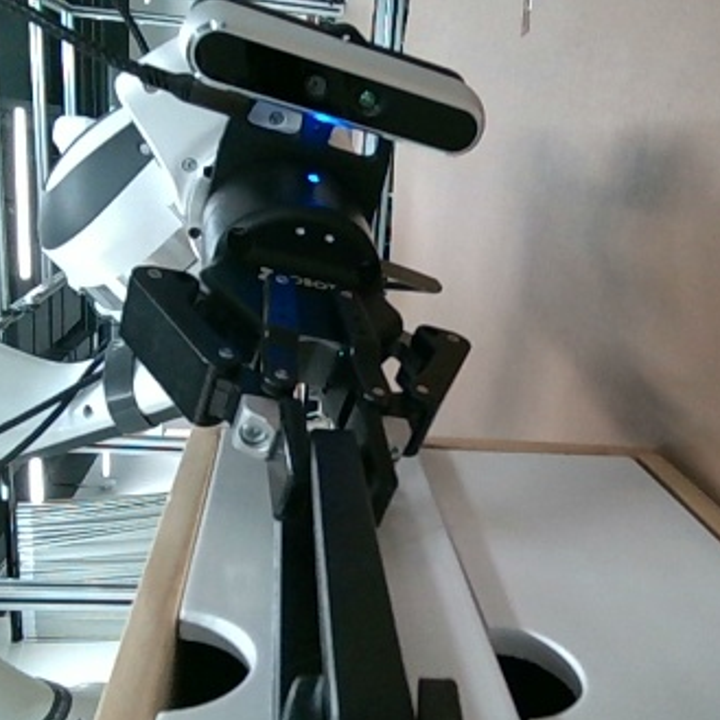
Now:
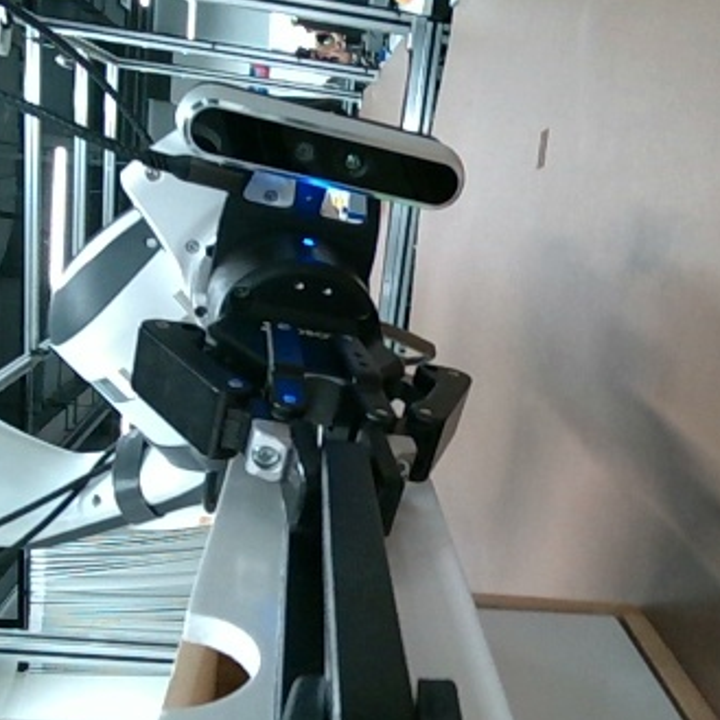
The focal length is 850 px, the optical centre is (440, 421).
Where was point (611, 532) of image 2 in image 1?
[622, 379]
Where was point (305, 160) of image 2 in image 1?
moved
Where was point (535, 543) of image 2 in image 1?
[537, 420]
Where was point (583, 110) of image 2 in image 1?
out of view
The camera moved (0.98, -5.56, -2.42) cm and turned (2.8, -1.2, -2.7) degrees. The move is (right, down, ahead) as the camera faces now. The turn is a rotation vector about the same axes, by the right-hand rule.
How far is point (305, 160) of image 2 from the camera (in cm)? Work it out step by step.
In image 1: it moved, so can't triangulate
Depth by eye ≈ 30.6 cm
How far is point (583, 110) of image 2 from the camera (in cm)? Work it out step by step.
In image 1: out of view, so can't triangulate
Depth by eye ≈ 56.3 cm
